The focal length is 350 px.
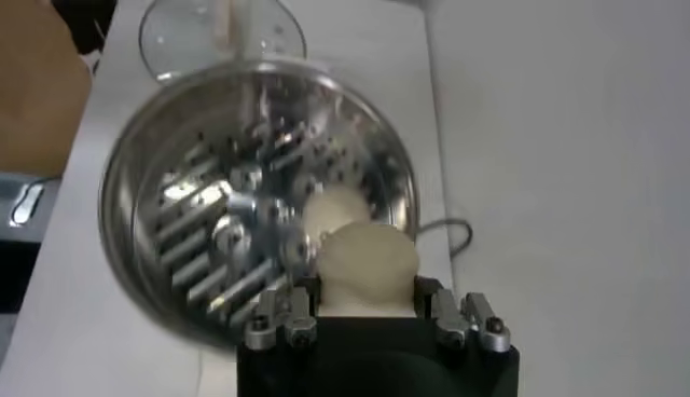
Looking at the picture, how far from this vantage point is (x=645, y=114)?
1.008 feet

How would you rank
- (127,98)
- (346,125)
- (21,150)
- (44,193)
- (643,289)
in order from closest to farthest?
(643,289), (346,125), (127,98), (44,193), (21,150)

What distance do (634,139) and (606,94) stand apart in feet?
0.20

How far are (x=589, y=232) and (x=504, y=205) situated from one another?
0.458ft

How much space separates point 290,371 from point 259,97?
0.32 metres

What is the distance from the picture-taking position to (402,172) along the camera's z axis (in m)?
0.38

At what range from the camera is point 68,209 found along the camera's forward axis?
49.2 centimetres

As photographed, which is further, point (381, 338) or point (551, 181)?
point (551, 181)

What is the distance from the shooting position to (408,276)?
220mm

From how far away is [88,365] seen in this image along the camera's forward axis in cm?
43.4

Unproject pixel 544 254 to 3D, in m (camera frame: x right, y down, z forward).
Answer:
(0.226, 0.062, 0.404)

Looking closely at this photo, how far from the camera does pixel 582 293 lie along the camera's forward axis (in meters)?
0.35

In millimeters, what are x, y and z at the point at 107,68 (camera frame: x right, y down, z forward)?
(-399, -217, 577)

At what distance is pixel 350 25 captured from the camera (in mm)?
727

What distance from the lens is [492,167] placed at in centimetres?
52.1

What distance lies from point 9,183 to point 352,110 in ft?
3.67

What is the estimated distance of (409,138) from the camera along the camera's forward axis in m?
0.66

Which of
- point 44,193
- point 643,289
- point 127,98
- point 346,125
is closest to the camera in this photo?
point 643,289

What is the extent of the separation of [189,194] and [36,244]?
2.460 ft

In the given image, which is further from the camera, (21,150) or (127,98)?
(21,150)

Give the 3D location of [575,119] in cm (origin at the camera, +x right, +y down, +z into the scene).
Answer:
(24.5, -8.8, 37.9)

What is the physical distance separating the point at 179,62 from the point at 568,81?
590mm

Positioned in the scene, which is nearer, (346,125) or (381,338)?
(381,338)
